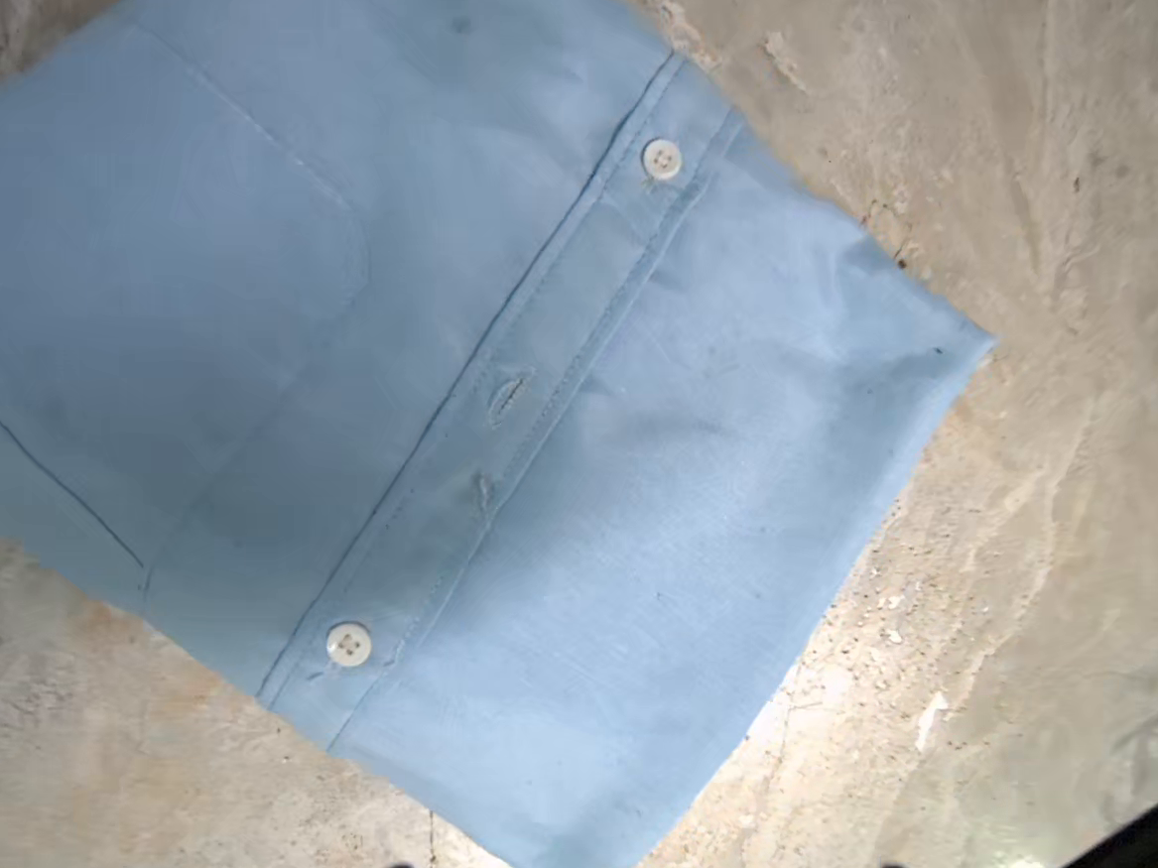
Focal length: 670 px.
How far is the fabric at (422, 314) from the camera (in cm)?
18.4
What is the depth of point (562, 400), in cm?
19.3
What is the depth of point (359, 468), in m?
0.181
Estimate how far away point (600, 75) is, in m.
0.198
